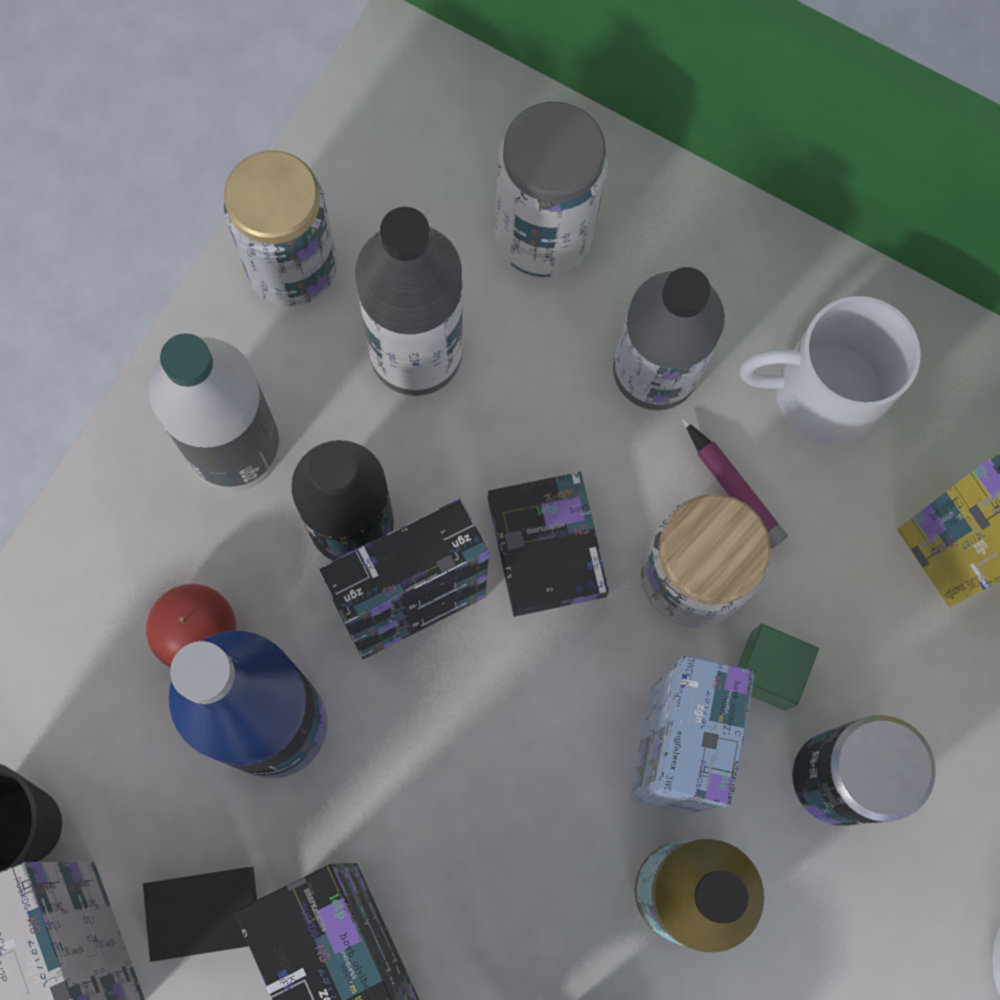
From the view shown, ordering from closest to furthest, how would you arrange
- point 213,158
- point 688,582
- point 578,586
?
point 688,582, point 578,586, point 213,158

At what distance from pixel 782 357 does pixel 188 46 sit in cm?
141.3

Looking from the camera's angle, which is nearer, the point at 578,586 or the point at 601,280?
the point at 578,586

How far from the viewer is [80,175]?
2104mm

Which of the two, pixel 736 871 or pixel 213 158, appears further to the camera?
pixel 213 158

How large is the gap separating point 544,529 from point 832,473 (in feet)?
0.731

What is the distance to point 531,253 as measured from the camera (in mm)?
1085

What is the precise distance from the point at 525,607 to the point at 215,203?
1.240 m

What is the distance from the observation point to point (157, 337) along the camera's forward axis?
3.648ft

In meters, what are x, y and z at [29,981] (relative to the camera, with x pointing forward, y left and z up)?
(0.840, 0.266, -0.272)

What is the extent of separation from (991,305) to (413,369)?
444 millimetres

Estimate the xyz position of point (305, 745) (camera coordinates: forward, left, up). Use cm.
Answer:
(96.1, 12.6, -15.9)

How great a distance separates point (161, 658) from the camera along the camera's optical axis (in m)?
1.015

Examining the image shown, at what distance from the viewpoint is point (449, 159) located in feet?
3.779

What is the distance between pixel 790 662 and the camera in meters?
1.022

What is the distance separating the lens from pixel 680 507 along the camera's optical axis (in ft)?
3.242

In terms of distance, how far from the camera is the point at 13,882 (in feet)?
2.798
